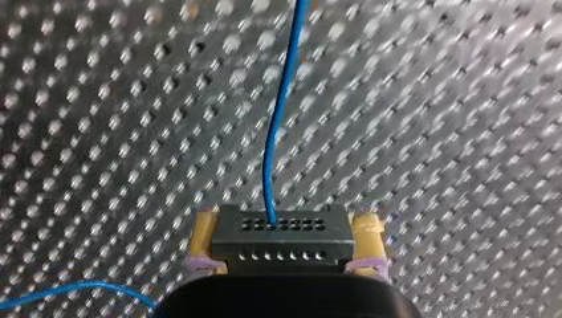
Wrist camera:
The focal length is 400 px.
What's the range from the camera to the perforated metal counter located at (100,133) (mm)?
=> ~255 millimetres.
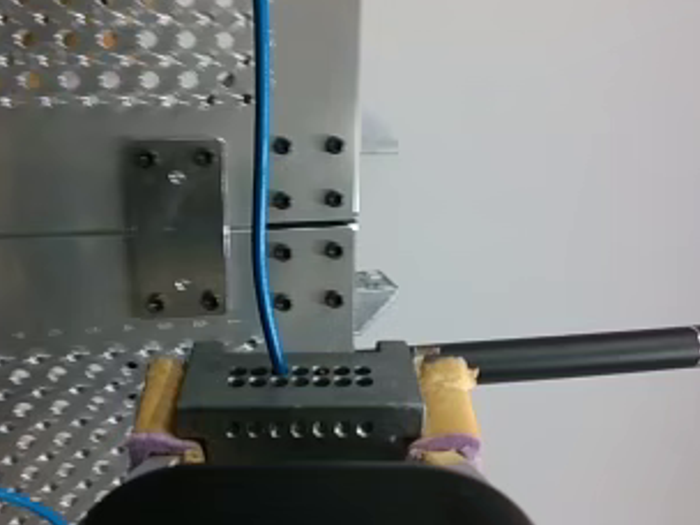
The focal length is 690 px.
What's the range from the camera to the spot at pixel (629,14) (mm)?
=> ~440 millimetres.
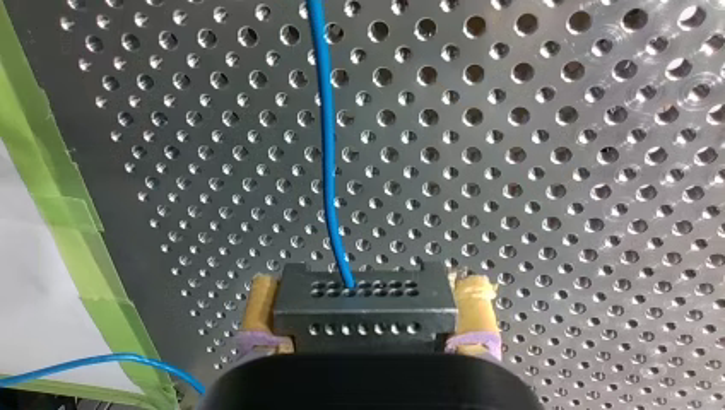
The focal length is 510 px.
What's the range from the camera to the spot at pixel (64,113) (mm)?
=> ~280 millimetres.
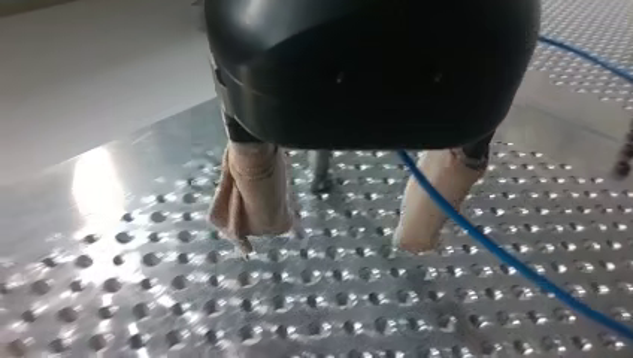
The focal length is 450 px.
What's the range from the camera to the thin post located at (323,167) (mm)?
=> ~252 millimetres.
